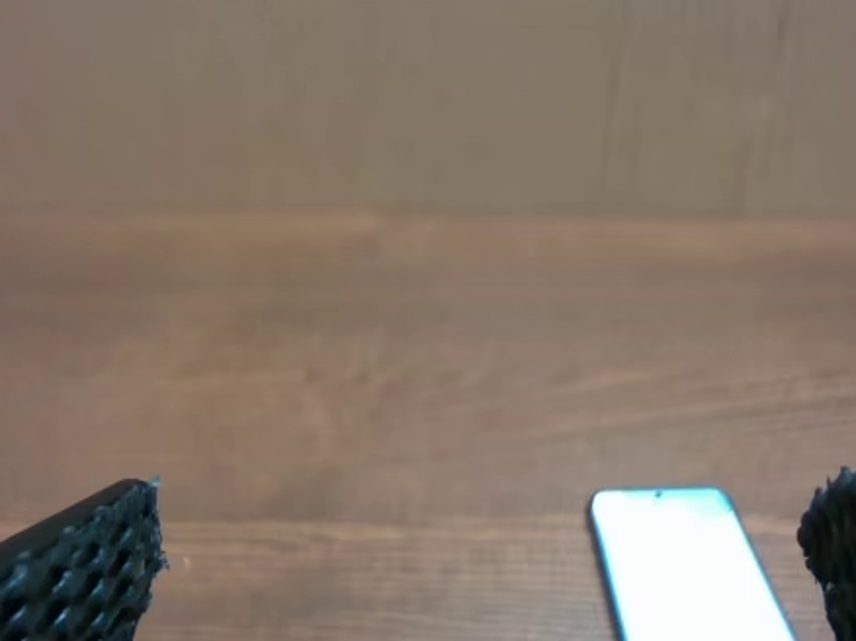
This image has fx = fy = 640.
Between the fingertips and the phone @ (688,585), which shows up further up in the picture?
The fingertips are further up in the picture.
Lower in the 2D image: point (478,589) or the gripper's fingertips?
Point (478,589) is lower in the 2D image.
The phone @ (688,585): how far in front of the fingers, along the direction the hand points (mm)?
Estimated 138 mm.
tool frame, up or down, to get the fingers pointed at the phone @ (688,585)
The gripper should go down.
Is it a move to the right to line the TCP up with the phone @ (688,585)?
yep
